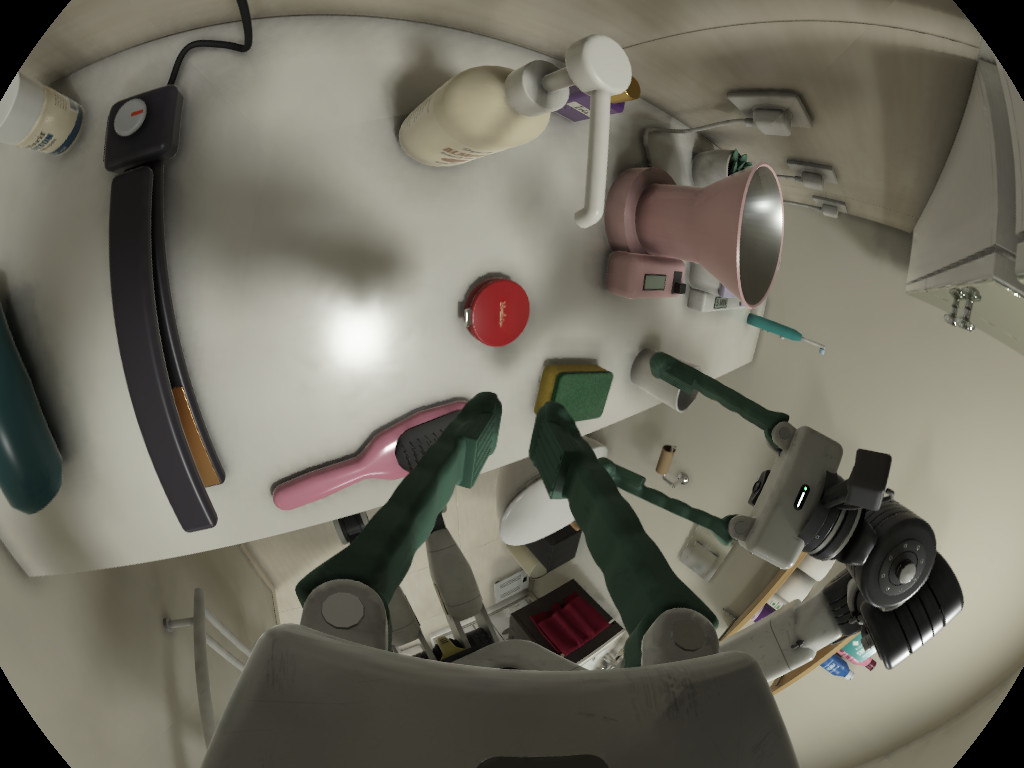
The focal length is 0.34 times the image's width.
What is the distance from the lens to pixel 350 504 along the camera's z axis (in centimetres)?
33.1

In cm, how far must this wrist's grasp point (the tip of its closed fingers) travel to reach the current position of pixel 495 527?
192.6

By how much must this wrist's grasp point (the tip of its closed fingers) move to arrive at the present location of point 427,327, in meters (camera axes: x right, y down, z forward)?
(-0.078, -0.072, 0.133)

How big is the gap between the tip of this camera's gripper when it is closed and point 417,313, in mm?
170

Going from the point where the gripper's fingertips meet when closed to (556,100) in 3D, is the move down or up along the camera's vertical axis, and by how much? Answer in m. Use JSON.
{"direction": "up", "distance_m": 0.164}

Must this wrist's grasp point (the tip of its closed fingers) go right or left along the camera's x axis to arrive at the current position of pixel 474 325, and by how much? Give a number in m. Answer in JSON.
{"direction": "left", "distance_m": 0.036}

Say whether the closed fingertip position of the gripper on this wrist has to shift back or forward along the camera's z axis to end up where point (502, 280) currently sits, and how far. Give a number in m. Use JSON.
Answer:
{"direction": "forward", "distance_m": 0.136}

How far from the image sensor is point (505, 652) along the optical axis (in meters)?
0.636

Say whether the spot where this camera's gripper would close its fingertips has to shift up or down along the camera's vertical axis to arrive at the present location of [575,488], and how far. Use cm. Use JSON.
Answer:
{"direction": "down", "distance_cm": 1.9}

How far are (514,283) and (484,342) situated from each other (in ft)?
0.204

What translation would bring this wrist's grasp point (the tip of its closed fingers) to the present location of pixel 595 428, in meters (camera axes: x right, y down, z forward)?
(0.123, 0.045, 0.338)

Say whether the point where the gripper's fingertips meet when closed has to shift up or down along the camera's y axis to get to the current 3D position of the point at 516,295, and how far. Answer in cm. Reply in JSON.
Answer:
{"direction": "up", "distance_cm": 10.5}

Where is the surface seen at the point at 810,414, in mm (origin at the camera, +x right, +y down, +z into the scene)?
(823, 84, 725)

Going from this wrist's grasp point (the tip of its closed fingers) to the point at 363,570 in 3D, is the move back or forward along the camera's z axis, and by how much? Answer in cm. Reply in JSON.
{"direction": "back", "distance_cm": 10.6}

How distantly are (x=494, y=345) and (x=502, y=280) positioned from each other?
2.46 inches

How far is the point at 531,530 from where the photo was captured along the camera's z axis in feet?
4.261

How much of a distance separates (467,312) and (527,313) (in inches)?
2.57

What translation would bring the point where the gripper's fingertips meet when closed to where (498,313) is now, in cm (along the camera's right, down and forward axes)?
(-1.4, -8.7, 14.7)

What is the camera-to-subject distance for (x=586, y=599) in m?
1.758

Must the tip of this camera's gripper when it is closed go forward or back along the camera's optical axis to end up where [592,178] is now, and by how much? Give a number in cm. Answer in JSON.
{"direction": "back", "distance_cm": 5.2}
